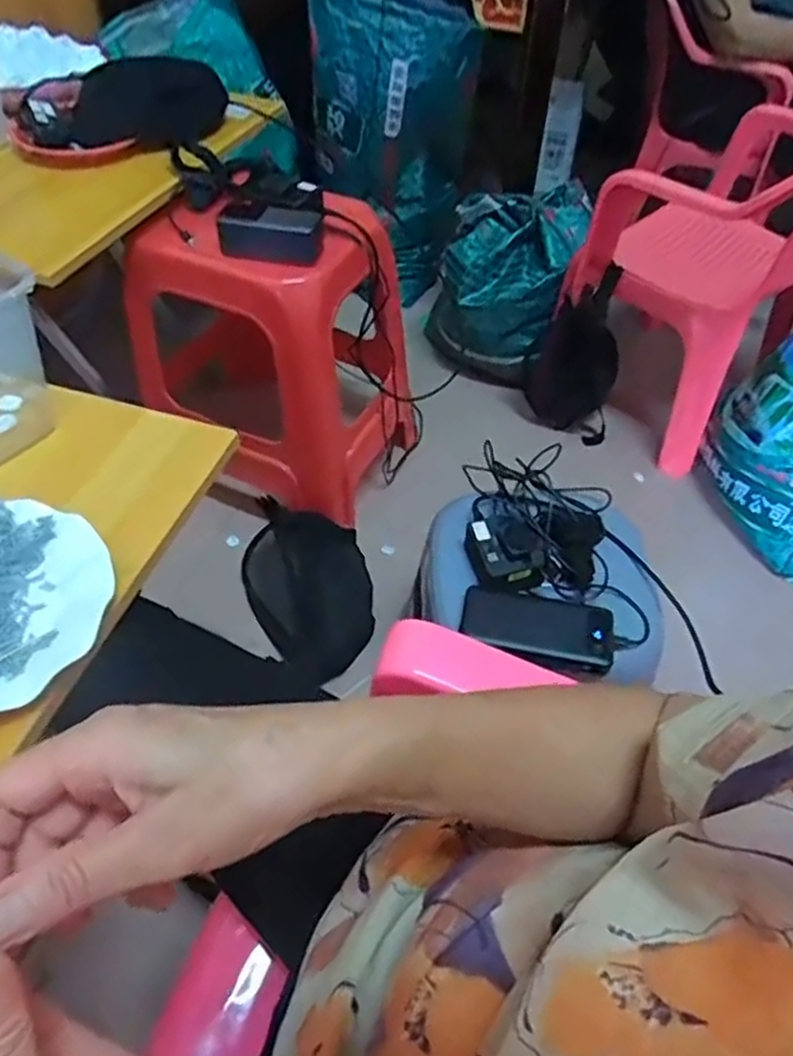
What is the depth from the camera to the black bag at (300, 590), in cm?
111.2
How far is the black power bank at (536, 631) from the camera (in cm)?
73.0
